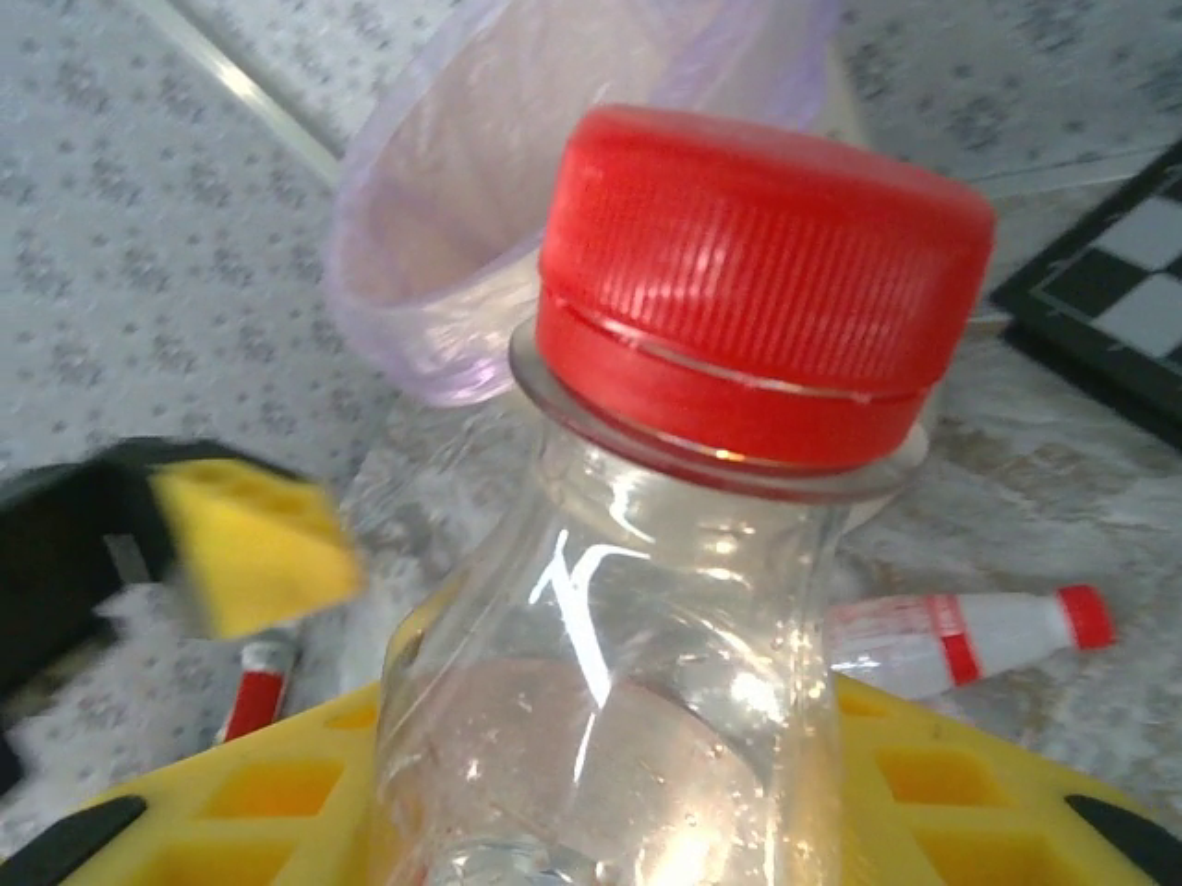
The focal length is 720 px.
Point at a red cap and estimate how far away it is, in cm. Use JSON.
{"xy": [1090, 619], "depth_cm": 33.3}
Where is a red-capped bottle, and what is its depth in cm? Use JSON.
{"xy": [614, 715], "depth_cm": 6.1}
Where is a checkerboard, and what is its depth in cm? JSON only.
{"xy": [1094, 305], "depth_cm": 39.3}
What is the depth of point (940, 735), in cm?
7.0
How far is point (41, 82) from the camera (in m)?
0.66
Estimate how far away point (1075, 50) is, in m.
0.45
